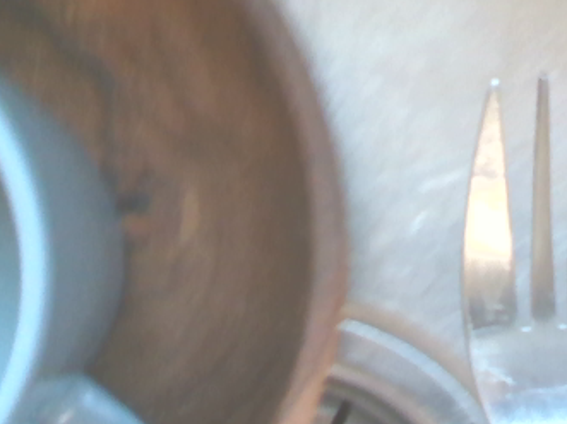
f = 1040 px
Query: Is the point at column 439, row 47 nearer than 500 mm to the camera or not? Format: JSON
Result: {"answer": true}
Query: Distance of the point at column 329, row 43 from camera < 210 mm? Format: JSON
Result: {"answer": false}
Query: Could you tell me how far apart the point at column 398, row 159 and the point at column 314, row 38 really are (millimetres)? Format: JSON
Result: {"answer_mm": 42}
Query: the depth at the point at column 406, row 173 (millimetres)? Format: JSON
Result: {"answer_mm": 289}
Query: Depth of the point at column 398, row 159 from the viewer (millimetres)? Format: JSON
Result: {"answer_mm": 289}
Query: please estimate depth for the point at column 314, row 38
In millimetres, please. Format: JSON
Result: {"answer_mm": 292}
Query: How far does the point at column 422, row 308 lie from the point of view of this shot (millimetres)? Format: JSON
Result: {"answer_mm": 287}
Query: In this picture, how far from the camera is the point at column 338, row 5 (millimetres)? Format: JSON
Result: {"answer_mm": 292}
